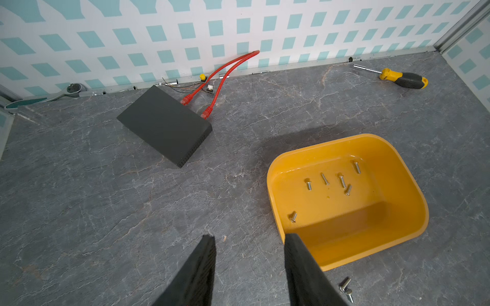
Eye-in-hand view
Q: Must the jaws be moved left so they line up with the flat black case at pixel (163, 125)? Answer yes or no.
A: yes
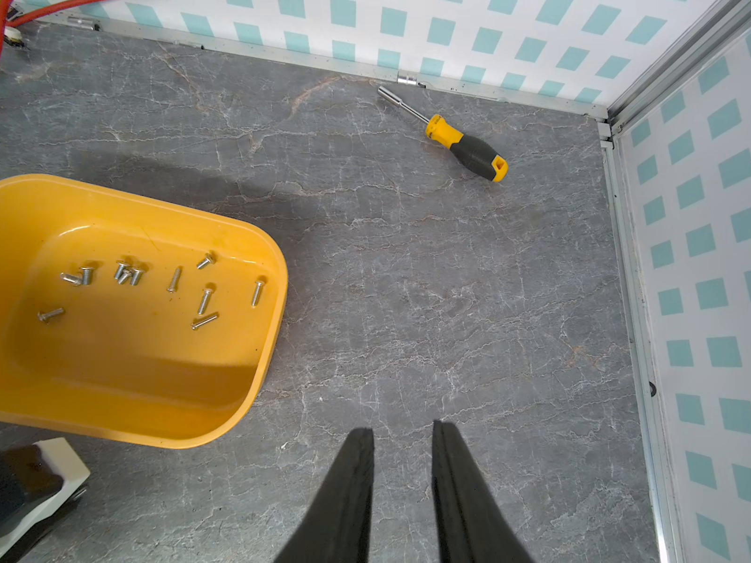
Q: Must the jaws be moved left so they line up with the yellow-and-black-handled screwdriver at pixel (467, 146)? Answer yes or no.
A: no
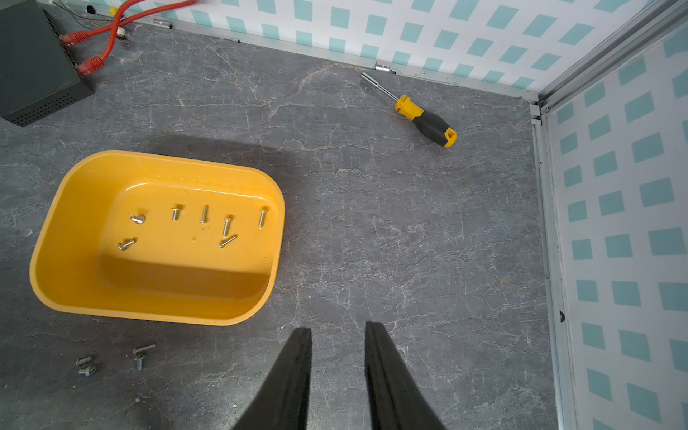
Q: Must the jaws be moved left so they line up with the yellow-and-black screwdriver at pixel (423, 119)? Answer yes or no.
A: no
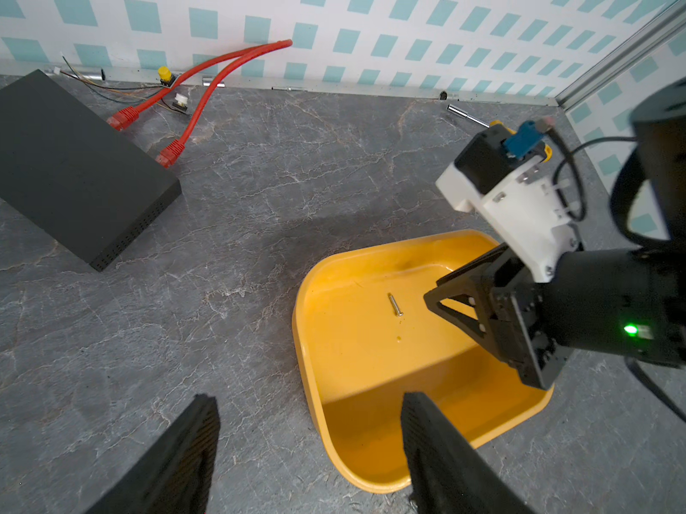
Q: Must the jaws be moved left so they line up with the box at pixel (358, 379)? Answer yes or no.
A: no
